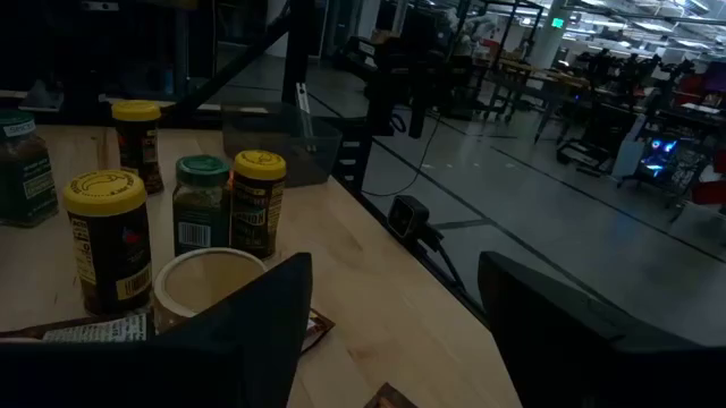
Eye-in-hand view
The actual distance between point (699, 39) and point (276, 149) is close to 469 cm.
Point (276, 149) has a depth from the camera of 55 cm.
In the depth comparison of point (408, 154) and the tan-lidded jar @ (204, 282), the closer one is the tan-lidded jar @ (204, 282).
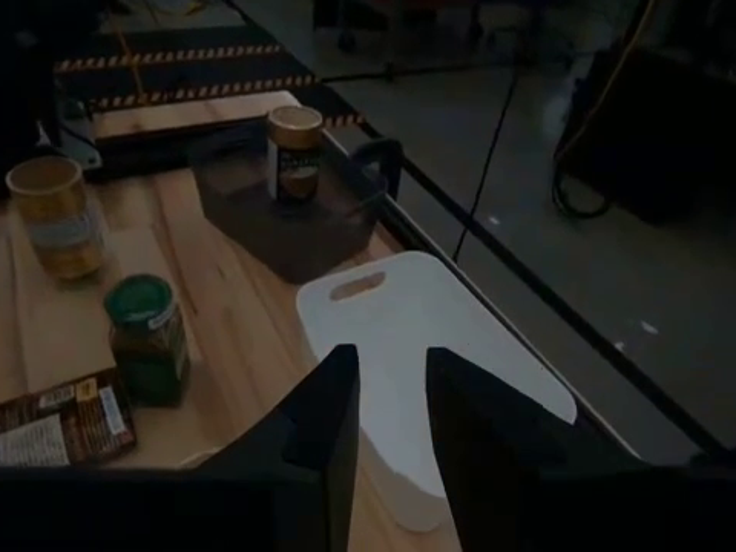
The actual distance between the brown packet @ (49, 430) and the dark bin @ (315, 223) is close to 27 cm.
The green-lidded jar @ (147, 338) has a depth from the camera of 33 cm.
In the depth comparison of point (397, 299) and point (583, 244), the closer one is point (397, 299).
